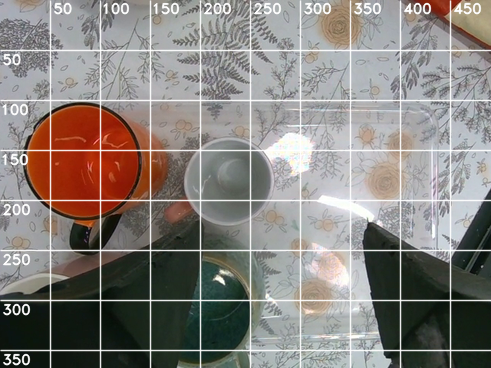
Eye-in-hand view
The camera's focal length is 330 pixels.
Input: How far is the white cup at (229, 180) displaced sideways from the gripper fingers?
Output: Left: 56 millimetres
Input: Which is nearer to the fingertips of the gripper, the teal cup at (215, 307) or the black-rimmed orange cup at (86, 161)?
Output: The teal cup
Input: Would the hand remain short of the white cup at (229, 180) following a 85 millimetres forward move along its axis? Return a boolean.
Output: True
